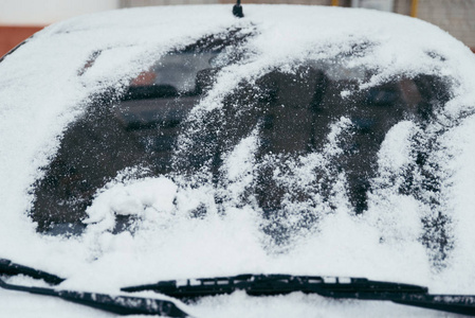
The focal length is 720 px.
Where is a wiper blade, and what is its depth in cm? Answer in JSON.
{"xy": [279, 285], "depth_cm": 136.5}
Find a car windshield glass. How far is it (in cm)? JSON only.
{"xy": [252, 127], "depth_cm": 167.8}
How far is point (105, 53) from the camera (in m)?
1.926
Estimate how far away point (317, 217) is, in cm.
149.4
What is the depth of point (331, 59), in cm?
184.8
